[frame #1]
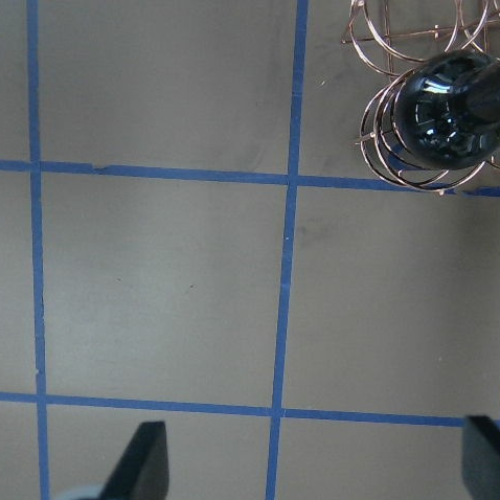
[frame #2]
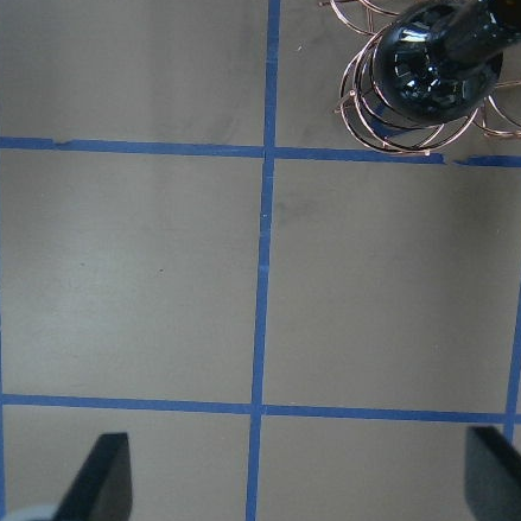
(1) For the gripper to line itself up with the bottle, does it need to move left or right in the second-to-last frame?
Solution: right
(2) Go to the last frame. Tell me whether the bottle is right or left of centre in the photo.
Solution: right
